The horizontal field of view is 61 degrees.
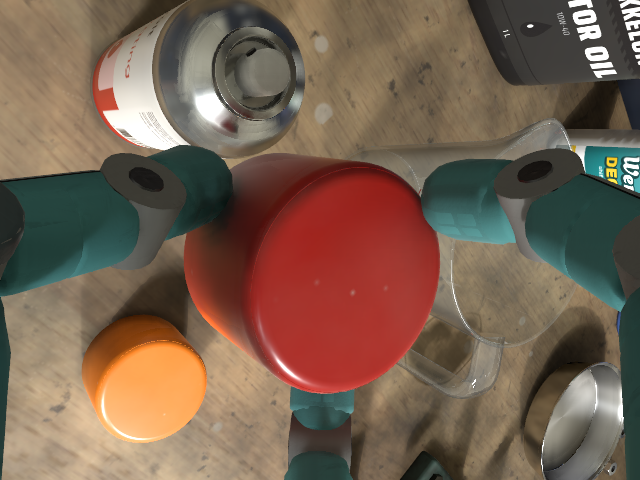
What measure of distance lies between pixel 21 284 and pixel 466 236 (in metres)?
0.104

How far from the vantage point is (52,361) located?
321 millimetres

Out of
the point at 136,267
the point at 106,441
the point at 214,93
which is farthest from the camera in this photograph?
the point at 106,441

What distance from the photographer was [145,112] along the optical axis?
0.739 feet

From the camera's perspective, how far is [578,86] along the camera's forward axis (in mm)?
534

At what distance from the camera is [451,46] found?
1.442ft

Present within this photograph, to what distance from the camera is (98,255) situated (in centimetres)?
11.0

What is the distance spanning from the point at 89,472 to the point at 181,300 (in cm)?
12.2

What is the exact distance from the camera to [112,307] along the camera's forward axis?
0.334 m

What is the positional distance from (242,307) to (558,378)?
0.525 metres

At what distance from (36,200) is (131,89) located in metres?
0.146

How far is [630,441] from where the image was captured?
0.073 meters

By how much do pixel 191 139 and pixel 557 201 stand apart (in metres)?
0.141

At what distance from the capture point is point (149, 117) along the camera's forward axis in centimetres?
22.4

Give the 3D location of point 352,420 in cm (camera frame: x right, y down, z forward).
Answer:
(2.7, 15.1, 45.6)

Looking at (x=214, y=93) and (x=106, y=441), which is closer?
(x=214, y=93)

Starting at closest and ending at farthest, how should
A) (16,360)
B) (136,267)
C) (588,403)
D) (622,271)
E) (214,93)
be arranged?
(622,271), (136,267), (214,93), (16,360), (588,403)

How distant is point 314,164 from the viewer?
0.142m

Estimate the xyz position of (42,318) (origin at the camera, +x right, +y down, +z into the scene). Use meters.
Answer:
(-0.160, 0.045, 0.314)

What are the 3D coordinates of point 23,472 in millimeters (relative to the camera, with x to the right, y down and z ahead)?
(-177, 139, 324)

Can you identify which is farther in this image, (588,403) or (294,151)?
(588,403)

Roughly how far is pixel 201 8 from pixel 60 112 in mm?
144
